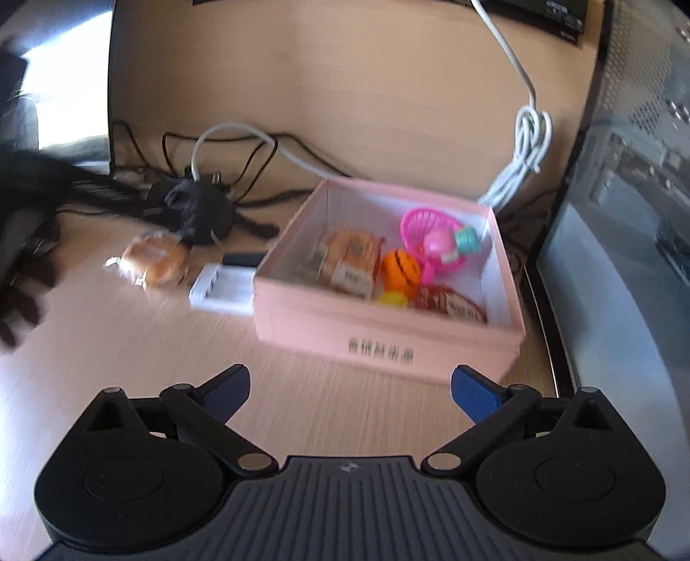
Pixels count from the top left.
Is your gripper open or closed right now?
My gripper is open, with its two fingers spread wide apart.
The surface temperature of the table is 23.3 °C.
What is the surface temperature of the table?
The table's surface temperature is 23.3 °C.
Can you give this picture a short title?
Pink Box of Small Items on a Table
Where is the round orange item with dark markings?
It is inside the pink box, among several other small items.
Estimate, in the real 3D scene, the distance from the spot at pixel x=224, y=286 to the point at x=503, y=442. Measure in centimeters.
About 26.4cm apart.
